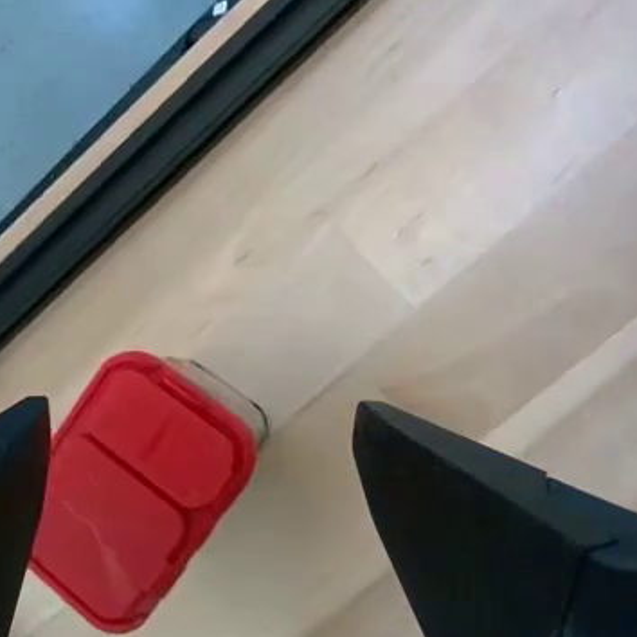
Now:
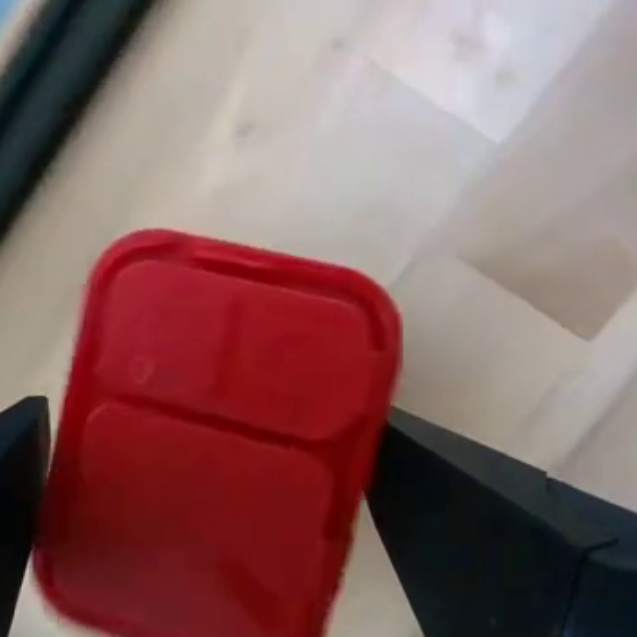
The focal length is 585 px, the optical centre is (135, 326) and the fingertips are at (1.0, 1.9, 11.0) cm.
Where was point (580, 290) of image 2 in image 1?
[453, 420]
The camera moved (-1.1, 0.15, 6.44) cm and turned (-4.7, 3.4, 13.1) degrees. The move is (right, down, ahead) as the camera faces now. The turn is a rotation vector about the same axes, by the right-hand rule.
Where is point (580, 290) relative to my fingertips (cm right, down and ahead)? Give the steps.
In image 1: (453, 420)
Lens distortion: small
Corrected for the turn = (453, 420) rotated by (4.7, -3.4, -13.1) degrees = (415, 302)
Shift in x = 415 - 580 = -165 px
Pixels from centre = 415 - 135 = 280 px
Depth = (focal length * move right - pixels from centre * move ahead) / shift = (585 * (-1.1) - 280 * 6.44) / (-165) = (-643.5 - 1803.2) / (-165) = -2446.7 / (-165) = 14.8 cm
Right of the camera = (x - centre x) * depth / focal length = (580 - 135) * 14.8 / 585 = 11.3 cm
Down from the camera = (y - centre y) * depth / focal length = (290 - 326) * 14.8 / 585 = -0.9 cm
From the fingertips = (right, down, depth) - fingertips = (11.3, -0.9, 14.8) - (1.0, 1.9, 11.0) = (10.3, -2.8, 3.8) cm
Between the fingers? no
